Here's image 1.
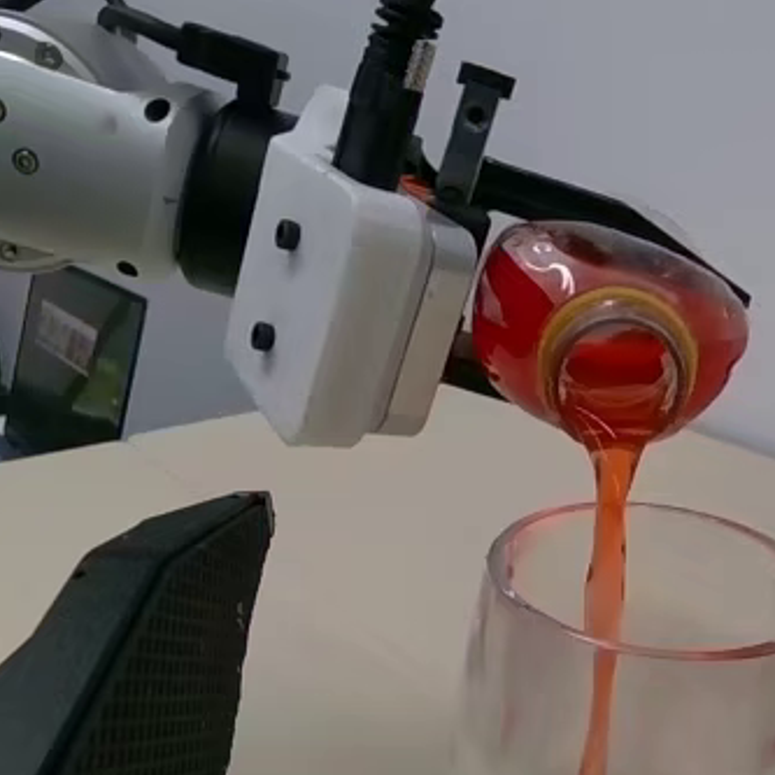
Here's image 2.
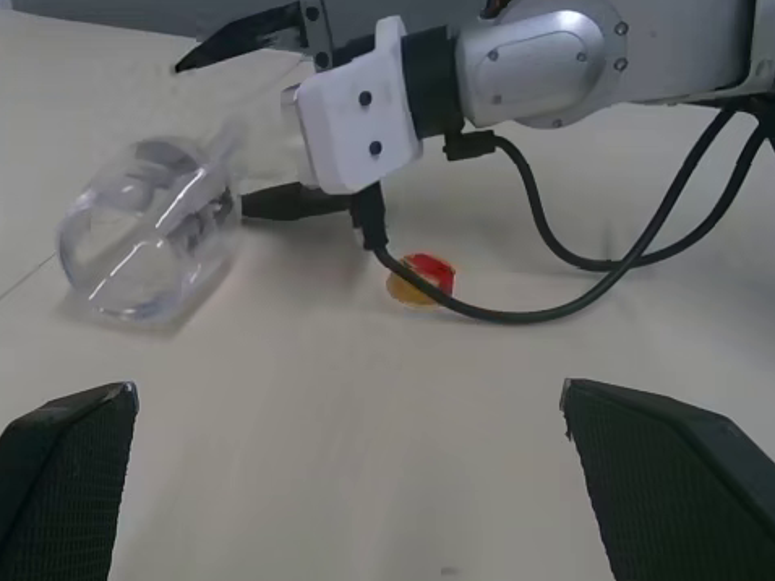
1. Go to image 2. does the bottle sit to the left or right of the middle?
left
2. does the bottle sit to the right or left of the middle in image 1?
right
